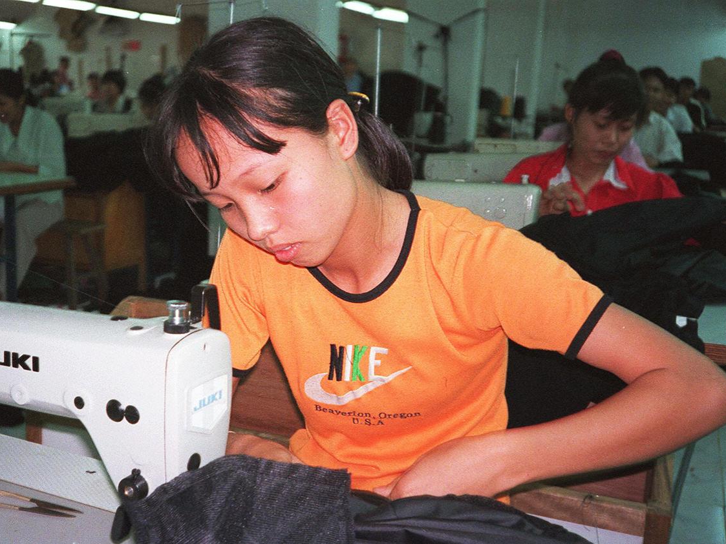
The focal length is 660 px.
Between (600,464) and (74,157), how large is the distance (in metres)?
2.86

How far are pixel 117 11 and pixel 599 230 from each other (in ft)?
8.08

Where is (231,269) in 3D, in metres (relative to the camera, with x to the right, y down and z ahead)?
(-0.19, 0.00, 0.98)

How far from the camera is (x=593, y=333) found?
28.7 inches

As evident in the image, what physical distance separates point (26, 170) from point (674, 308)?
2.40m

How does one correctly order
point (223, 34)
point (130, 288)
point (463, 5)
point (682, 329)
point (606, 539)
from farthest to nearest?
point (463, 5) > point (130, 288) > point (682, 329) > point (606, 539) > point (223, 34)

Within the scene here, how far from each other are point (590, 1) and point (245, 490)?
4.50 m

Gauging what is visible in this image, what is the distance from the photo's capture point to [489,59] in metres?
5.94

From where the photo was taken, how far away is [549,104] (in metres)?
6.02

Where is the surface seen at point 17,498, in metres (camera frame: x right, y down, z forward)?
(-0.42, 0.28, 0.81)

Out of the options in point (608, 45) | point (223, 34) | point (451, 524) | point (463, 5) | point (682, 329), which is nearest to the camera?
point (451, 524)

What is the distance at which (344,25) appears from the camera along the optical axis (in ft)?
11.7

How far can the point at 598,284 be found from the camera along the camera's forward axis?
4.24 feet

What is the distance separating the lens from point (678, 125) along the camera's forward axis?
3162mm

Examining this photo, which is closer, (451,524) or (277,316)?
(451,524)

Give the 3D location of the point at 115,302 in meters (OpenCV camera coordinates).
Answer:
(-0.85, 0.10, 2.27)

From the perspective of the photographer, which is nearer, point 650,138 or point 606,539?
point 606,539

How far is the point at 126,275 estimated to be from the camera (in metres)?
2.85

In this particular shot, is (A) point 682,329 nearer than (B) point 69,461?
No

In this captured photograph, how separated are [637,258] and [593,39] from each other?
141 inches

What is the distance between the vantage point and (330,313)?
91 cm

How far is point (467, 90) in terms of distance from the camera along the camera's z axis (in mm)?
5808

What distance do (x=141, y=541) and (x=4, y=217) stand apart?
1939 mm
